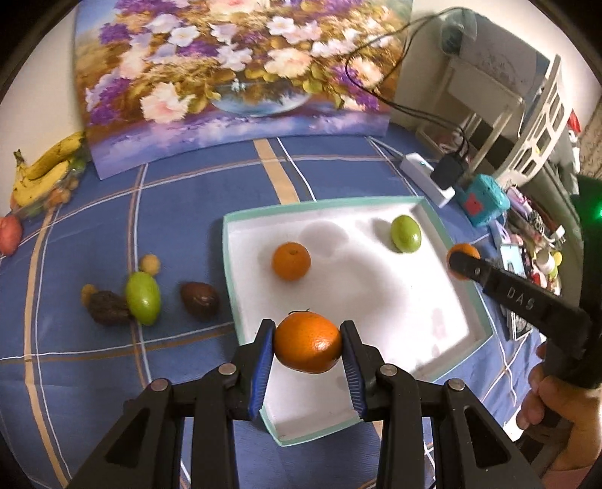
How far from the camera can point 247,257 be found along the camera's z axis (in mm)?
242

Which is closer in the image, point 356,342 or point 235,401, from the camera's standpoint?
point 235,401

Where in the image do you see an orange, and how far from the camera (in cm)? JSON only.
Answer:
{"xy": [307, 342], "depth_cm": 9.6}

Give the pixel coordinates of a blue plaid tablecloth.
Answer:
[94,369]

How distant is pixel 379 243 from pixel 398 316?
0.317 feet

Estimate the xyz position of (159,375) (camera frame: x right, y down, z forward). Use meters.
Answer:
(-0.138, 0.106, 0.169)

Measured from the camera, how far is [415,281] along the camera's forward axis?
266mm

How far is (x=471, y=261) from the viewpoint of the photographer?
151 millimetres

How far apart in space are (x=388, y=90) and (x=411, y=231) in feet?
1.073

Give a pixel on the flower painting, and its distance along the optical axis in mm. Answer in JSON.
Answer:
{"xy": [233, 72], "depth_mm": 245}

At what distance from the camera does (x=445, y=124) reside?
1.619 feet

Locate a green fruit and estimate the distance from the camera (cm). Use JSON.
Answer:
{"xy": [405, 233], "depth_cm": 26.1}

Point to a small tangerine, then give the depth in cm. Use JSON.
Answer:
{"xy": [291, 261], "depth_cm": 21.6}

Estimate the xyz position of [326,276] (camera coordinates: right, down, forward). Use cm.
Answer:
(2.4, 1.3, 24.8)

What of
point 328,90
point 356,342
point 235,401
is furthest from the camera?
point 328,90

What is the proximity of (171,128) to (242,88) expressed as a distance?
12.7 centimetres

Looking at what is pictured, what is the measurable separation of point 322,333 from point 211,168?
0.993ft

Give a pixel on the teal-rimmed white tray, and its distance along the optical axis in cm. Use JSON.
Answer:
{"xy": [466, 297], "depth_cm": 26.1}

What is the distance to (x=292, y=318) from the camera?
0.104 metres

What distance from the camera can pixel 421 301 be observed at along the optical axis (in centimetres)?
25.3

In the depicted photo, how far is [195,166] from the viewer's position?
11.81 inches

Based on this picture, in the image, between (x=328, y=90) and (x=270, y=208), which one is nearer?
(x=270, y=208)

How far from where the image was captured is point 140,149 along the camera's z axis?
0.886 ft
